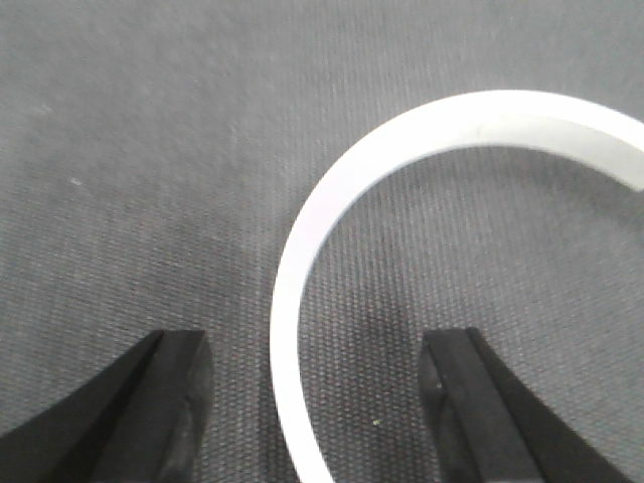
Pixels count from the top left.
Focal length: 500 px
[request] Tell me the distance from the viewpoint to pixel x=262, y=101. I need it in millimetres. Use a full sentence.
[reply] Relative to the camera, pixel x=262, y=101 sits at a depth of 196 millimetres.
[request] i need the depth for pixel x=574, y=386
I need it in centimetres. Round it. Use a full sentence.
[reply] The depth of pixel x=574, y=386 is 16 centimetres.
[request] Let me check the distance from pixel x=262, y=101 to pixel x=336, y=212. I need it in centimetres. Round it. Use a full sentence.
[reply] distance from pixel x=262, y=101 to pixel x=336, y=212 is roughly 7 centimetres
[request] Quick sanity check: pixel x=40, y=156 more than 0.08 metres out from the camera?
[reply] yes
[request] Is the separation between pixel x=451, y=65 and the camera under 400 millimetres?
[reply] yes
